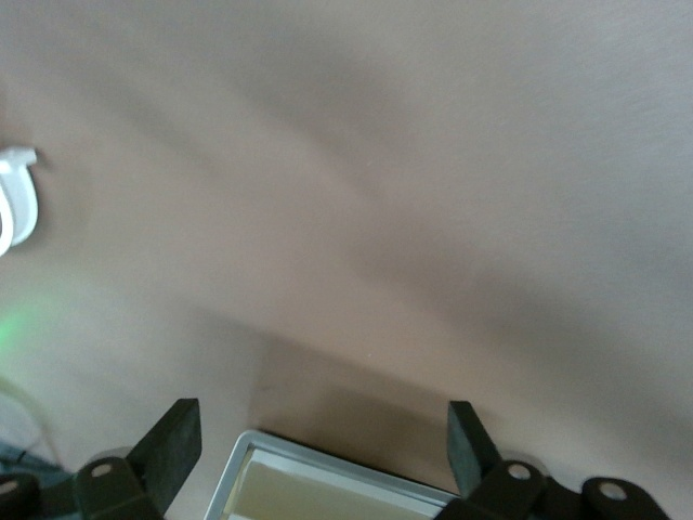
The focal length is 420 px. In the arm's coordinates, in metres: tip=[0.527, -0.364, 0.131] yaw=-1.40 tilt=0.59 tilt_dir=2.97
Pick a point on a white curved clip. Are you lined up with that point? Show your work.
White curved clip: pixel (17, 192)
Spot straight below the gripper: (378, 237)
Error right in the picture ≈ -0.260 m
Error up in the picture ≈ 0.015 m
Picture right, in the arm's axes = (cos(yaw), sin(yaw)) = (cos(-1.40), sin(-1.40)) = (0.170, -0.985)
Picture up, in the arm's axes = (-sin(yaw), cos(yaw)) = (0.985, 0.170)
Move = error right × picture right + error up × picture up = -0.260 × (0.170, -0.985) + 0.015 × (0.985, 0.170) = (-0.029, 0.259) m
Target = tip + move = (0.527, -0.364) + (-0.029, 0.259) = (0.498, -0.105) m
Length of the move = √((-0.029)² + 0.259²) = 0.261 m
Lined up (within 0.02 m)? 0.261 ≥ 0.02, so no
